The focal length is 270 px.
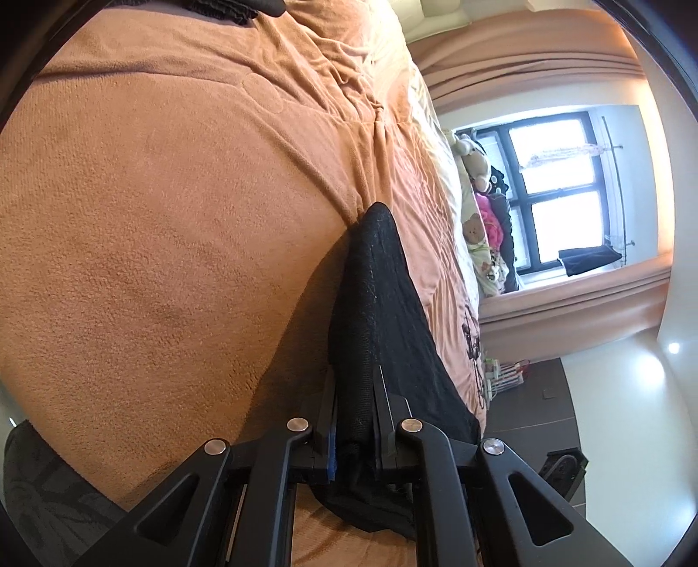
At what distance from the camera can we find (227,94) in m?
0.147

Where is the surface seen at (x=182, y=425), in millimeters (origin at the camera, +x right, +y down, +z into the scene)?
(-72, 53, 89)

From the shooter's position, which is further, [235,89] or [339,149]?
[339,149]

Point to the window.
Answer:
(562, 192)

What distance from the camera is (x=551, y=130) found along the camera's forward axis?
152.1 cm

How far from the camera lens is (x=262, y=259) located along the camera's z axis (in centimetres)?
15.9

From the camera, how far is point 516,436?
1534mm

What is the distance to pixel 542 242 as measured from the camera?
2.057m

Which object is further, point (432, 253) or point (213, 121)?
point (432, 253)

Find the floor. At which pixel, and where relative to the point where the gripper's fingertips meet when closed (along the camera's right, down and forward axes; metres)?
(545,401), offset (1.502, 0.752, 1.494)

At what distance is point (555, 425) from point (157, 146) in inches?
89.54

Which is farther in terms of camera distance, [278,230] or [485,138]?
[485,138]

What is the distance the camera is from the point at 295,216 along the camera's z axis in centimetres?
19.9

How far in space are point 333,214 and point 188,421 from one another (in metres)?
0.212

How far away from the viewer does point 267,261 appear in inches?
6.40

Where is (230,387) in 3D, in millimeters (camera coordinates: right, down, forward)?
(-59, 42, 118)

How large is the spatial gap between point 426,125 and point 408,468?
1049 millimetres

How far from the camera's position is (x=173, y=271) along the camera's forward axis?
0.104 metres

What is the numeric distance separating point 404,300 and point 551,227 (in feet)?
8.284
